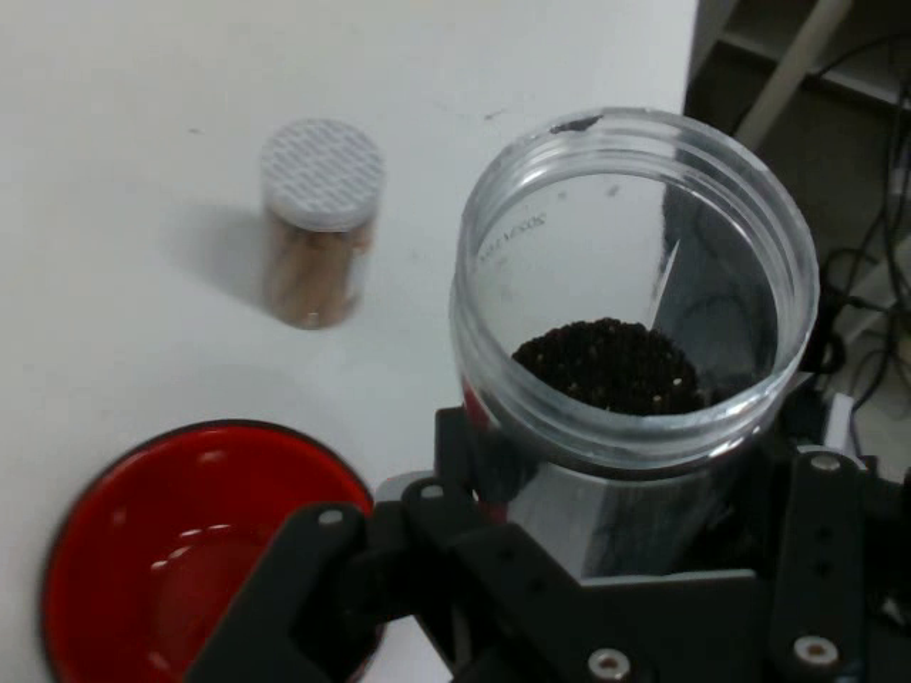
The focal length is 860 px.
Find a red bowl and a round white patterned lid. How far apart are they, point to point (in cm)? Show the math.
Red bowl: at (162, 539), depth ≈ 43.2 cm
Round white patterned lid: at (320, 164), depth ≈ 44.2 cm
Gap in the image plane ≈ 20.5 cm
Depth gap = 44.2 - 43.2 = 1.0 cm
Total distance = √(gap in the image plane² + depth gap²) = √(20.5² + 1.0²) = 20.5 cm
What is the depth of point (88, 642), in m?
0.379
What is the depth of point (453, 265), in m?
0.570
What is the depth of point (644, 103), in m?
0.686
